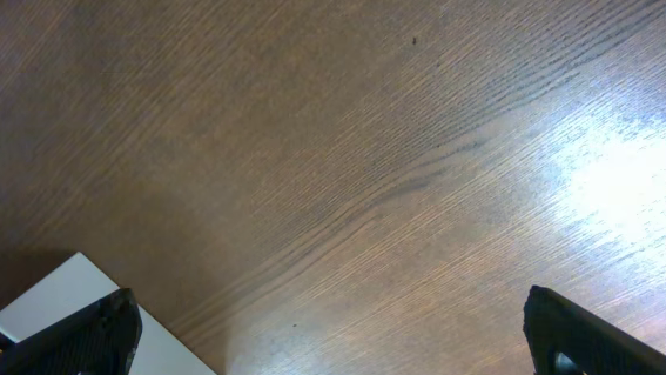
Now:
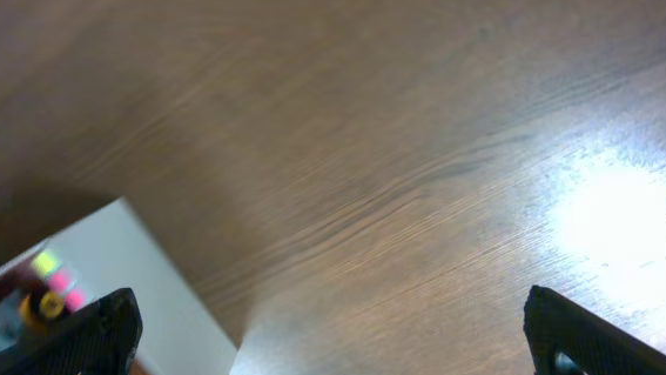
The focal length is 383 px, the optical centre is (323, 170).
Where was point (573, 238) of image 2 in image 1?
[543, 240]
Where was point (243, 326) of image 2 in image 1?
[224, 358]
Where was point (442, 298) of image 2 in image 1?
[416, 312]
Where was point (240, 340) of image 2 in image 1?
[224, 371]
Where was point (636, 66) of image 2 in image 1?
[584, 56]
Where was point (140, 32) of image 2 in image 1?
[66, 86]
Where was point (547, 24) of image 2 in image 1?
[482, 23]
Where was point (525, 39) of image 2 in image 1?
[461, 43]
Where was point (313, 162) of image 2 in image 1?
[262, 195]
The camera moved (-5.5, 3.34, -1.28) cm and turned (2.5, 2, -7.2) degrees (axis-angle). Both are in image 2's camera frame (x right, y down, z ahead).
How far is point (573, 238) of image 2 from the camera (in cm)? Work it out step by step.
Same point in image 1: (543, 240)
Lens distortion: small
With the camera's turn undone = (543, 240) rotated by (-2.5, -2, 7.2) degrees = (516, 282)
Parallax in x = 516 - 573 = -57 px
Pixels from centre = 516 - 323 = 193 px
Depth = (focal length * move right - pixels from centre * move ahead) / parallax = (383 * (-5.5) - 193 * (-1.28)) / (-57) = (-2106.5 - (-247.04)) / (-57) = -1859.46 / (-57) = 32.6 cm
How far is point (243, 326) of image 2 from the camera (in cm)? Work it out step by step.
Same point in image 1: (224, 358)
Lens distortion: small
With the camera's turn undone = (224, 358) rotated by (-2.5, -2, 7.2) degrees = (183, 366)
Parallax in x = 183 - 243 = -60 px
Pixels from centre = 183 - 323 = -140 px
Depth = (focal length * move right - pixels from centre * move ahead) / parallax = (383 * (-5.5) - (-140) * (-1.28)) / (-60) = (-2106.5 - 179.2) / (-60) = -2285.7 / (-60) = 38.1 cm
